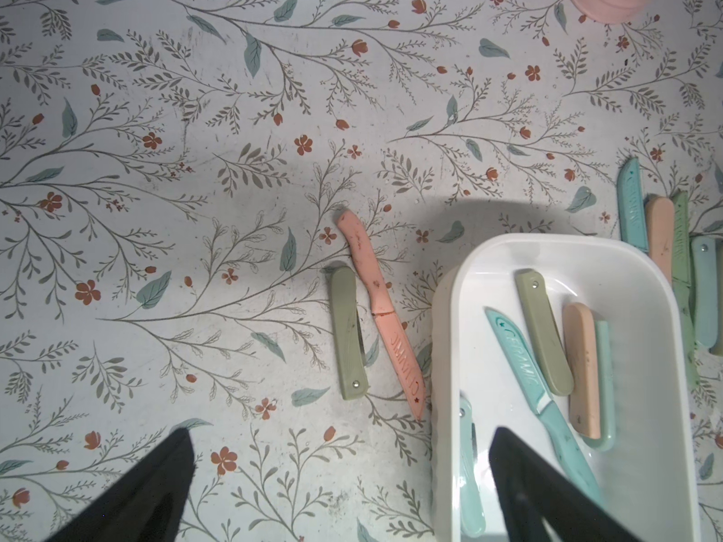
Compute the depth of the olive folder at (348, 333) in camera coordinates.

24.5 centimeters.

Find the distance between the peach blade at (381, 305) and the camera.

25.4 centimeters.

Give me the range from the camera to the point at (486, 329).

27.1 centimeters.

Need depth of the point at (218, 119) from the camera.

25.7 centimeters.

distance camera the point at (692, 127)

33.3 centimeters.

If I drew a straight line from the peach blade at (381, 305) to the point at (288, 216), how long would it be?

10.6 centimeters.

